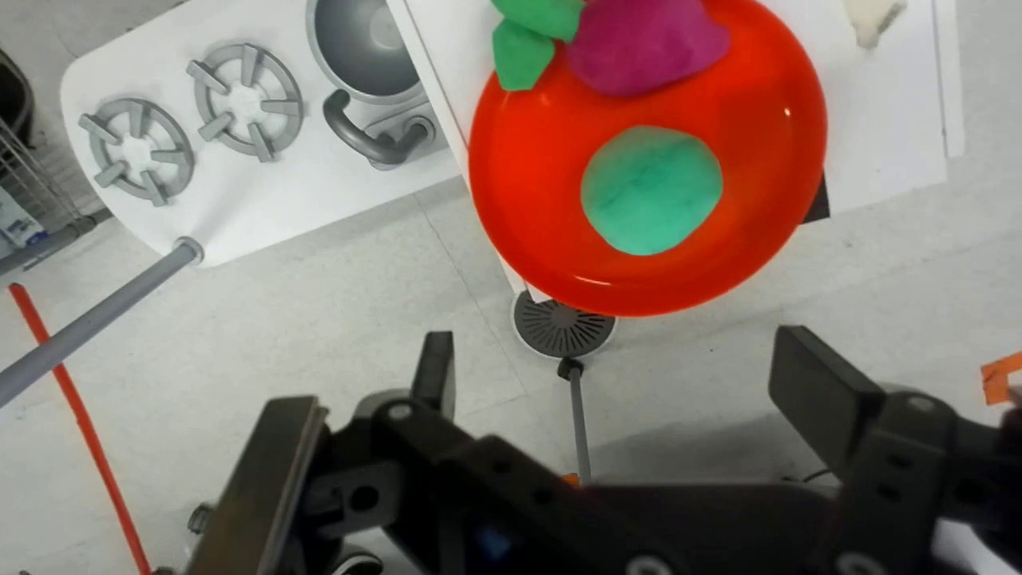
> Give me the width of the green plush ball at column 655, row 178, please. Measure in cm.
Roughly 6.3 cm
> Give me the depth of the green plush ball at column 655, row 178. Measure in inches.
Roughly 10.6 in
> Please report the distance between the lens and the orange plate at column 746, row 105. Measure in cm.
Roughly 30.1 cm
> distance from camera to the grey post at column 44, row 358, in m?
Roughly 0.585 m
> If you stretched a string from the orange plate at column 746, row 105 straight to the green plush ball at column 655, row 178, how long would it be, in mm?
Roughly 78 mm
